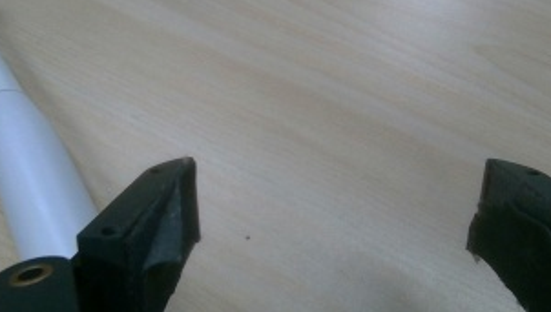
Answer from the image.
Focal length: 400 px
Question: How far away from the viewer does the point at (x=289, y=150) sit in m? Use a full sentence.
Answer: In camera coordinates, the point at (x=289, y=150) has a depth of 0.165 metres.

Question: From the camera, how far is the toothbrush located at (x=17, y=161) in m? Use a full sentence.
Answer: The distance between the lens and the toothbrush located at (x=17, y=161) is 0.152 metres.

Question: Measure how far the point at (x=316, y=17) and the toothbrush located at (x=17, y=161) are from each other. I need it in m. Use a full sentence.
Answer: The vector from the point at (x=316, y=17) to the toothbrush located at (x=17, y=161) has a length of 0.148 metres.

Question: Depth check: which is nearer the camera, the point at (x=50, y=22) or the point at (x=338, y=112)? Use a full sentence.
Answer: Between the point at (x=50, y=22) and the point at (x=338, y=112), the one more in the foreground is the point at (x=338, y=112).

